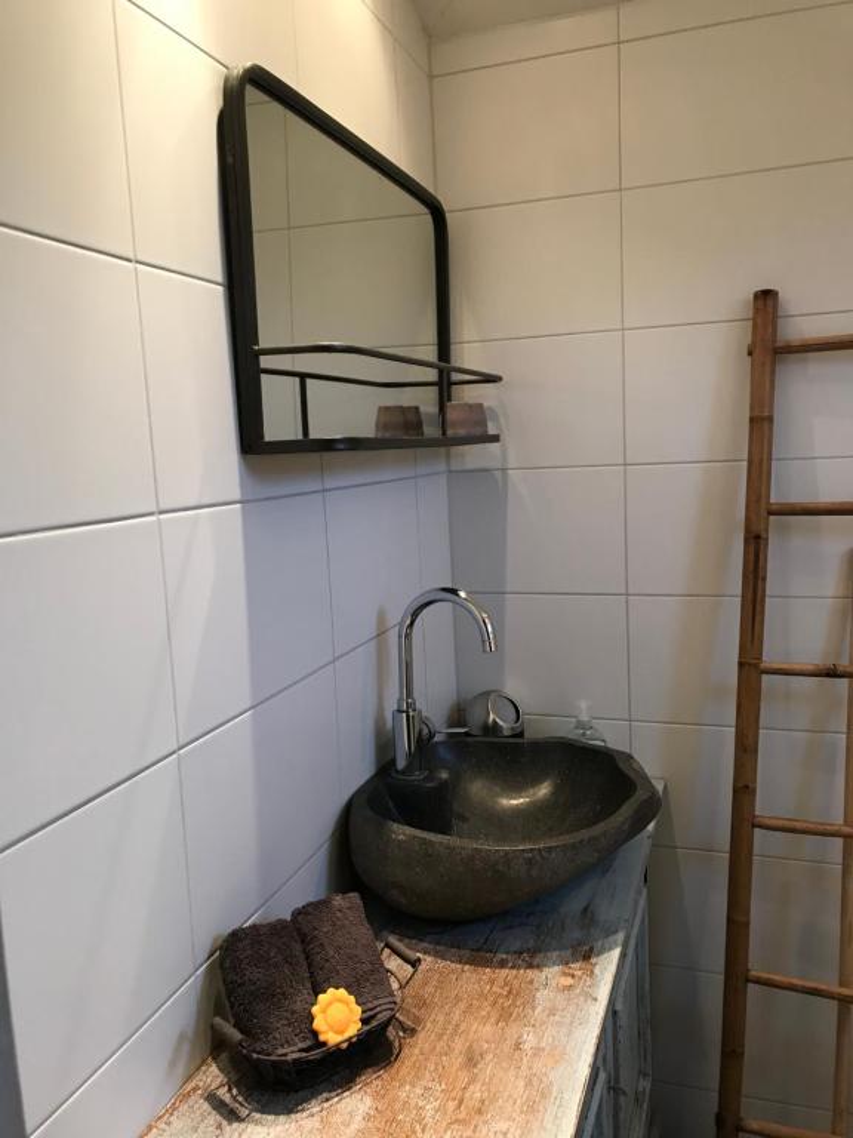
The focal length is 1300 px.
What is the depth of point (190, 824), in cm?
138.4
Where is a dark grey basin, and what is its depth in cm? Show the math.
Location: (495, 824)
Edge pixels: (353, 854), (652, 789)
Apparent size = sqrt((652 - 353)**2 + (854 - 789)**2) = 306 px
Actual size ~ 42.5 cm
Depth = focal length * actual size / apparent size = 1300 * 42.5 / 306 = 180.6 cm
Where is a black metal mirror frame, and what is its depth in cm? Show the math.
Location: (246, 257)
Edge pixels: (261, 67), (338, 449)
Apparent size = sqrt((338 - 261)**2 + (449 - 67)**2) = 390 px
Actual size ~ 43.2 cm
Depth = focal length * actual size / apparent size = 1300 * 43.2 / 390 = 144.0 cm
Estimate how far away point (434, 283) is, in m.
2.038
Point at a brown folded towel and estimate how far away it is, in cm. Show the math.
Location: (268, 986)
Edge pixels: (253, 925), (285, 1049)
Apparent size = sqrt((285 - 253)**2 + (1049 - 925)**2) = 128 px
Actual size ~ 13.6 cm
Depth = focal length * actual size / apparent size = 1300 * 13.6 / 128 = 138.1 cm
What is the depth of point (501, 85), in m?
2.019
